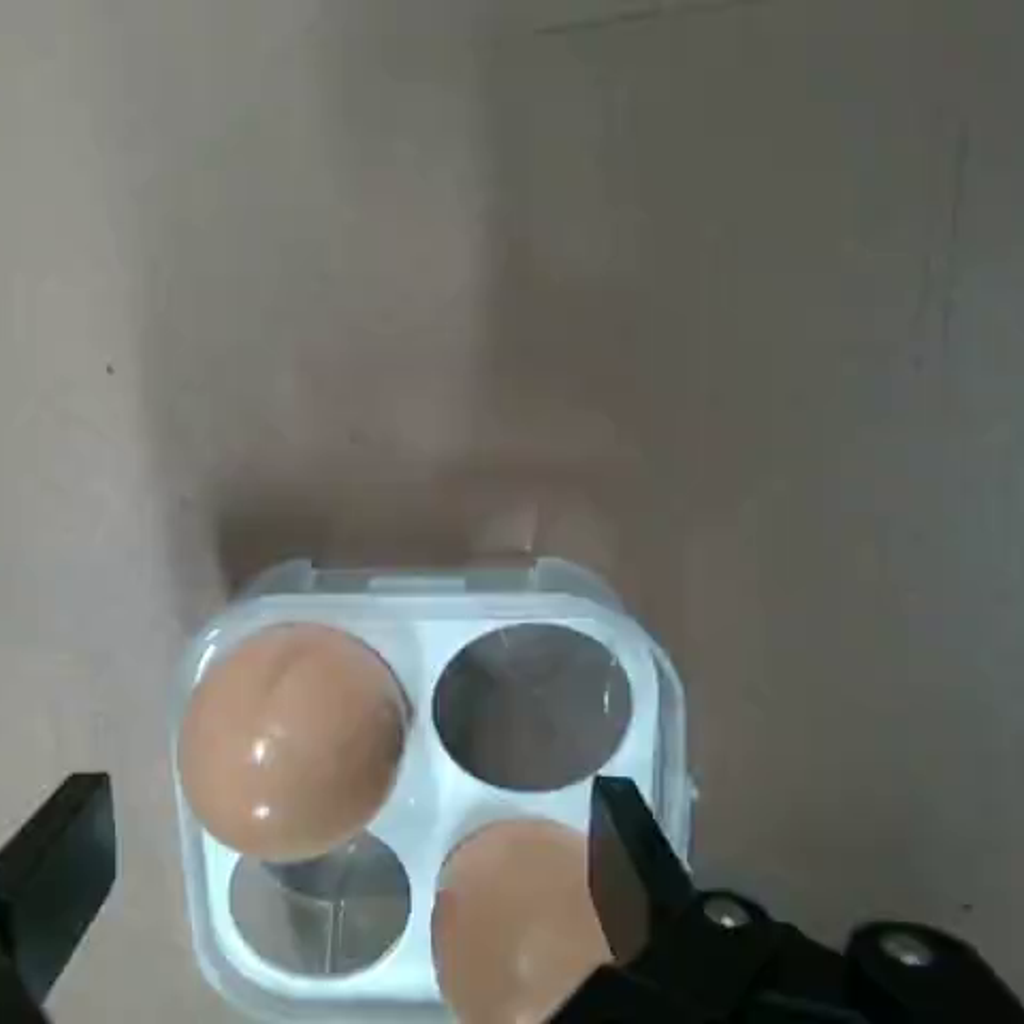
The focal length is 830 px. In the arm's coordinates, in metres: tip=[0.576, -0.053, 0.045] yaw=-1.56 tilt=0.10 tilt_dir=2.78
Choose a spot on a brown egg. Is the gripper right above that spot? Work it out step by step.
Brown egg: pixel (295, 724)
Spot straight below the gripper: (356, 792)
Offset right in the image: about -0.011 m
Offset up in the image: about 0.016 m
Image right, in the arm's axes = (cos(yaw), sin(yaw)) = (cos(-1.56), sin(-1.56)) = (0.011, -1.000)
Image up, in the arm's axes = (-sin(yaw), cos(yaw)) = (1.000, 0.011)
Move = offset right * image right + offset up * image up = -0.011 * (0.011, -1.000) + 0.016 * (1.000, 0.011) = (0.016, 0.011) m
New position = tip + move = (0.576, -0.053) + (0.016, 0.011) = (0.592, -0.042) m
Length of the move = sqrt(0.016^2 + 0.011^2) = 0.019 m
Lined up (within 0.02 m)? 0.019 < 0.02, so yes
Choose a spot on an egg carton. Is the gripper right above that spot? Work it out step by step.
Egg carton: pixel (318, 939)
Spot straight below the gripper: (356, 792)
Offset right in the image: about -0.013 m
Offset up in the image: about -0.050 m
Image right, in the arm's axes = (cos(yaw), sin(yaw)) = (cos(-1.56), sin(-1.56)) = (0.011, -1.000)
Image up, in the arm's axes = (-sin(yaw), cos(yaw)) = (1.000, 0.011)
Move = offset right * image right + offset up * image up = -0.013 * (0.011, -1.000) + (-0.050) * (1.000, 0.011) = (-0.050, 0.012) m
New position = tip + move = (0.576, -0.053) + (-0.050, 0.012) = (0.526, -0.041) m
Length of the move = sqrt((-0.050)^2 + 0.012^2) = 0.051 m
Lined up (within 0.02 m)? 0.051 >= 0.02, so no
